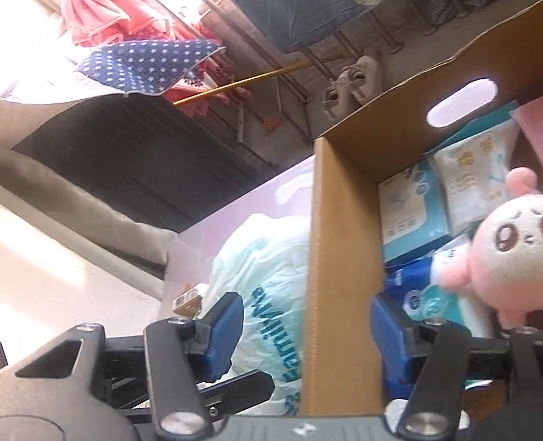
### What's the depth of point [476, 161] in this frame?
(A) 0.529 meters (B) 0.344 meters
(B)

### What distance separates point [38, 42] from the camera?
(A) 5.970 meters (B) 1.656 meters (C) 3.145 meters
(B)

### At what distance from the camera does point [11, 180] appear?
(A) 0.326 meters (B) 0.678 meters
(B)

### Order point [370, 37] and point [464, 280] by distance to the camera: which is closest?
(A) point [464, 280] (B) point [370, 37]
(A)

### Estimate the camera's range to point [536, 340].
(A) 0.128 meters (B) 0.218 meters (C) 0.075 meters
(C)

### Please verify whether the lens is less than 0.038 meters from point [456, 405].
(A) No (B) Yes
(A)

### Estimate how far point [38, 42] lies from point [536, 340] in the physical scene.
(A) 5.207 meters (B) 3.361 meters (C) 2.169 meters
(C)

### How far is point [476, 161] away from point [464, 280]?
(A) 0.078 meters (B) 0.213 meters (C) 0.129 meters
(C)

